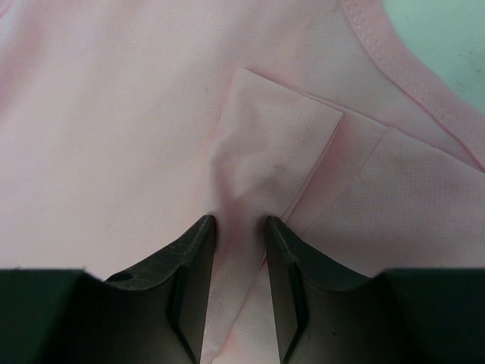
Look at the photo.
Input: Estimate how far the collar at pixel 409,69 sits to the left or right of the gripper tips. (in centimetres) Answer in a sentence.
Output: The left/right displacement of the collar at pixel 409,69 relative to the tool tip is 7.6 centimetres to the right.
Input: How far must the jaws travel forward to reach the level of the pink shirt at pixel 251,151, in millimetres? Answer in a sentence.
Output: Only counting the approach direction, the pink shirt at pixel 251,151 is forward of the fingertip plane by 25 millimetres.
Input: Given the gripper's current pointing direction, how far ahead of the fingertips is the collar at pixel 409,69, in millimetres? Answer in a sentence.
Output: Depth-wise, along the approach, the collar at pixel 409,69 lies in front of the fingers by 38 millimetres.
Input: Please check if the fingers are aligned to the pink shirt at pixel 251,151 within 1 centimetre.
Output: no
